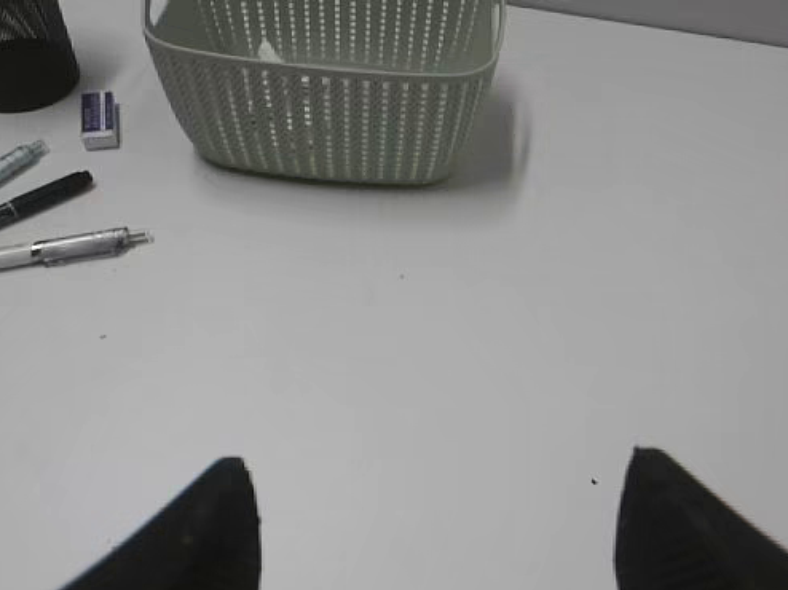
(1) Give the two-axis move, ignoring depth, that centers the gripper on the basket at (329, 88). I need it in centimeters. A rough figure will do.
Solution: 6 cm left; 3 cm up
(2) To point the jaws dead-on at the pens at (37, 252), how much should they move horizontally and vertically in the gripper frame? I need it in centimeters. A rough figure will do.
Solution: 22 cm left; 6 cm down
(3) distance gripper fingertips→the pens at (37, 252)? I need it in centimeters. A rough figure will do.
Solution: 39 cm
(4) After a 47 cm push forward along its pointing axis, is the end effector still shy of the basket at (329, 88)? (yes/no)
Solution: No
